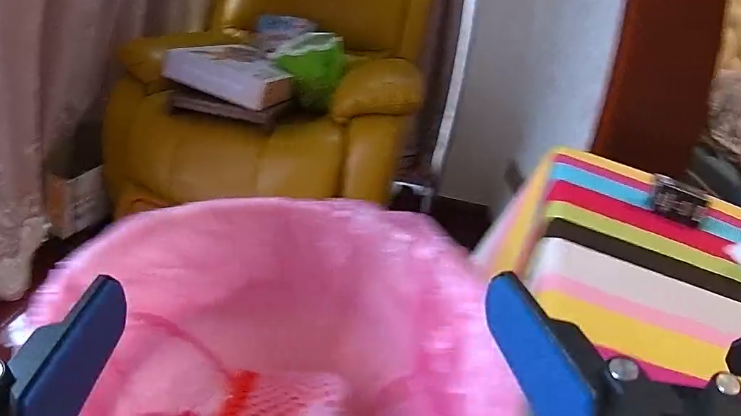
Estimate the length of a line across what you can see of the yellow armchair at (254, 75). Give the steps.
True span ≈ 90.6 cm
Edge pixels: (119, 81), (417, 69)
Span in pixels = √((417 - 119)² + (81 - 69)²) = 298 px
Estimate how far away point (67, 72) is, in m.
1.15
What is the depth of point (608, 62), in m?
0.77
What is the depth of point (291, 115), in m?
1.19
